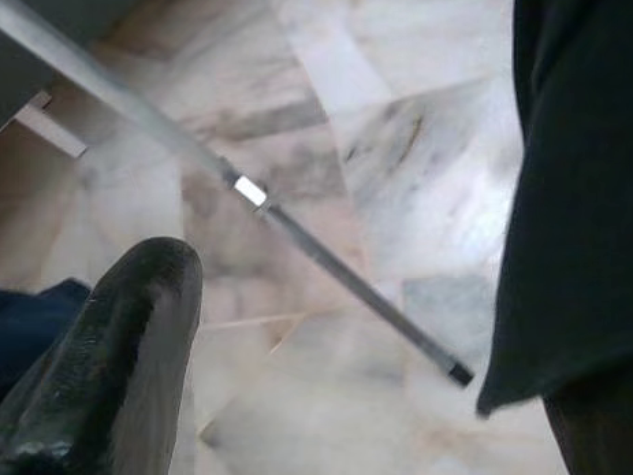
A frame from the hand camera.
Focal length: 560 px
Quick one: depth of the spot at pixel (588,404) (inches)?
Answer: approximately 2.9 inches
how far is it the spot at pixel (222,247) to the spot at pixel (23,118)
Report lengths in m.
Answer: approximately 0.484 meters
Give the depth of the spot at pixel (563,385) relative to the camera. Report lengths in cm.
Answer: approximately 7.5 centimeters
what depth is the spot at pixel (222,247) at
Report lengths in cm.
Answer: approximately 94.5 centimeters
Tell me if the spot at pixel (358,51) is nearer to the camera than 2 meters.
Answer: yes
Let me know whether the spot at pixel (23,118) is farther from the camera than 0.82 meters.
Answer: yes
